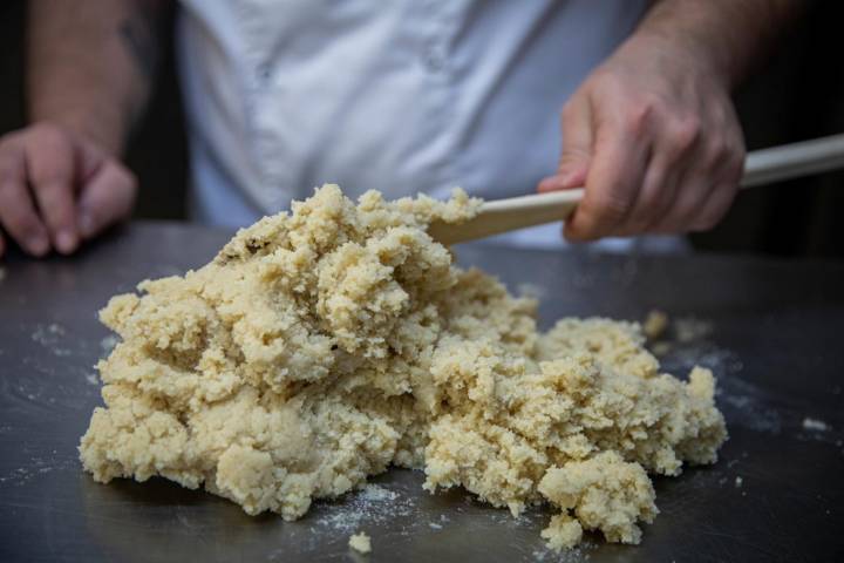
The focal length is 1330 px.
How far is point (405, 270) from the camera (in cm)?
85.8
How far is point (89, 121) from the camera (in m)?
1.236
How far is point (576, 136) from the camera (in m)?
1.029
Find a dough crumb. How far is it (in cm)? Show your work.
Position in the image: (385, 377)
Opposite edges: (103, 344), (722, 424)
Apparent span = sqrt((722 - 103)^2 + (424 - 344)^2) = 624 px
True span: about 39.0 cm
Depth = focal length * true span / apparent span = 1330 * 39.0 / 624 = 83.1 cm
